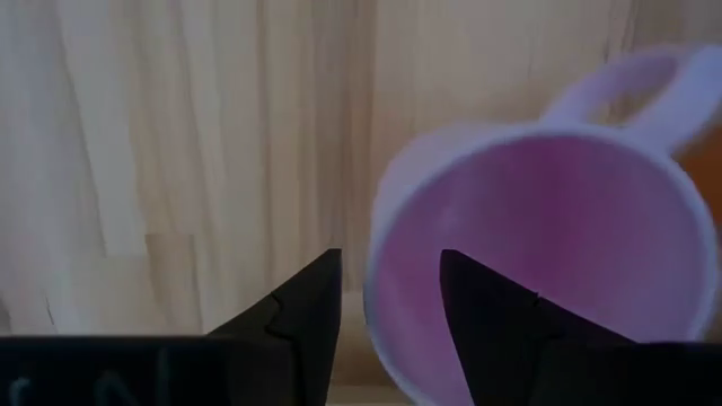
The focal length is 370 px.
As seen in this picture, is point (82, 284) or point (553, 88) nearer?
point (553, 88)

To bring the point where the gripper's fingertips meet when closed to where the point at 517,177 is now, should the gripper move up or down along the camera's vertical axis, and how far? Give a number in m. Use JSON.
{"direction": "up", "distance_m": 0.032}

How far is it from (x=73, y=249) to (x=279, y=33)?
158 millimetres

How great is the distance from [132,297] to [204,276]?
44 millimetres

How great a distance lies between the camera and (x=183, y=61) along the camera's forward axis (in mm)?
168

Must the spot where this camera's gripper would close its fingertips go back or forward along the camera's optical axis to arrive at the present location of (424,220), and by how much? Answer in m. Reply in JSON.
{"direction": "forward", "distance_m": 0.068}

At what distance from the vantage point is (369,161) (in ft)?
0.581

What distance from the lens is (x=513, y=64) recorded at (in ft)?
0.539

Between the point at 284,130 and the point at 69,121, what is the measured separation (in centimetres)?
10.7

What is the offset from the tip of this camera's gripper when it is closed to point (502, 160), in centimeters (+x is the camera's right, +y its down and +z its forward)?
(5.2, -4.0, 5.4)

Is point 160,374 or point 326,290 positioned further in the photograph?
point 326,290

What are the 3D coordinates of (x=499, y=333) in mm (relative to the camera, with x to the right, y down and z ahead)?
(27, 25, 72)

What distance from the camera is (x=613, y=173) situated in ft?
0.342

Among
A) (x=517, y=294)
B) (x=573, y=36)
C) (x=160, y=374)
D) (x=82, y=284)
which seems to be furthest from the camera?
(x=82, y=284)

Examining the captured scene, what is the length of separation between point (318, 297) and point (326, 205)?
11.3cm

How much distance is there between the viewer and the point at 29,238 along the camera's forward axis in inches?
7.58

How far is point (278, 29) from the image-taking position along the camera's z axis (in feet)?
0.537

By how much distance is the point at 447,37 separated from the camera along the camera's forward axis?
162 millimetres

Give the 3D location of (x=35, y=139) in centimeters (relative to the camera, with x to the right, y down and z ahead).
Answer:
(-16.3, -3.3, 17.9)

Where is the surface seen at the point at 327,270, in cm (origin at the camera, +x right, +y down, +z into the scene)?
(-0.9, 1.5, 8.8)

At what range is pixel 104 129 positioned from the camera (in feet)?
0.581

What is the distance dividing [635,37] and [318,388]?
192mm

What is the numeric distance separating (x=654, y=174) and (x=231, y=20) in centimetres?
16.9

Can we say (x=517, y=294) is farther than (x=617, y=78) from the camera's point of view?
No

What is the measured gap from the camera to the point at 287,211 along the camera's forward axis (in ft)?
0.605

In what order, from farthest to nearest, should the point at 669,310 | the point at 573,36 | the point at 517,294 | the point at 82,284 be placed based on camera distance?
the point at 82,284, the point at 573,36, the point at 669,310, the point at 517,294

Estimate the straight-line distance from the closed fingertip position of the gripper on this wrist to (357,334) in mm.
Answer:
105
